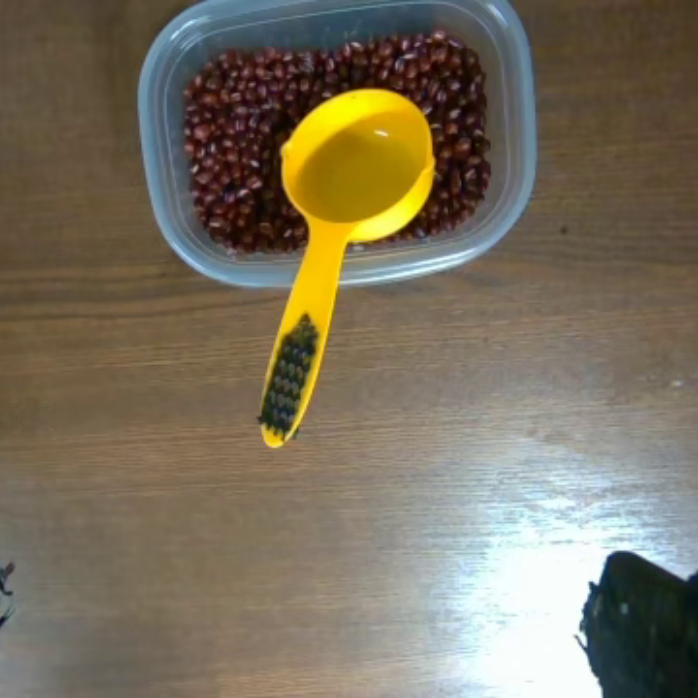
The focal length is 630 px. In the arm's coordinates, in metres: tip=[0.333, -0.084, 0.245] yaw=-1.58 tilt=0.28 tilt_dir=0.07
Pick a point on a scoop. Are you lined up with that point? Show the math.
Scoop: pixel (351, 165)
Going straight down, the gripper lands at: (309, 378)
Offset right in the image ≈ 0.017 m
Offset up in the image ≈ 0.086 m
Image right, in the arm's axes = (cos(yaw), sin(yaw)) = (cos(-1.58), sin(-1.58)) = (-0.009, -1.000)
Image up, in the arm's axes = (-sin(yaw), cos(yaw)) = (1.000, -0.009)
Move = offset right · image right + offset up · image up = 0.017 · (-0.009, -1.000) + 0.086 · (1.000, -0.009) = (0.086, -0.018) m
Target = tip + move = (0.333, -0.084) + (0.086, -0.018) = (0.419, -0.102) m
Length of the move = √(0.086² + (-0.018)²) = 0.088 m
Lined up (within 0.02 m)? 0.088 ≥ 0.02, so no
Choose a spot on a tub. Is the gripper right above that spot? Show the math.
Tub: pixel (169, 117)
Going straight down, the gripper lands at: (309, 378)
Offset right in the image ≈ -0.061 m
Offset up in the image ≈ 0.105 m
Image right, in the arm's axes = (cos(yaw), sin(yaw)) = (cos(-1.58), sin(-1.58)) = (-0.009, -1.000)
Image up, in the arm's axes = (-sin(yaw), cos(yaw)) = (1.000, -0.009)
Move = offset right · image right + offset up · image up = -0.061 · (-0.009, -1.000) + 0.105 · (1.000, -0.009) = (0.106, 0.060) m
Target = tip + move = (0.333, -0.084) + (0.106, 0.060) = (0.439, -0.024) m
Length of the move = √(0.106² + 0.060²) = 0.122 m
Lined up (within 0.02 m)? 0.122 ≥ 0.02, so no
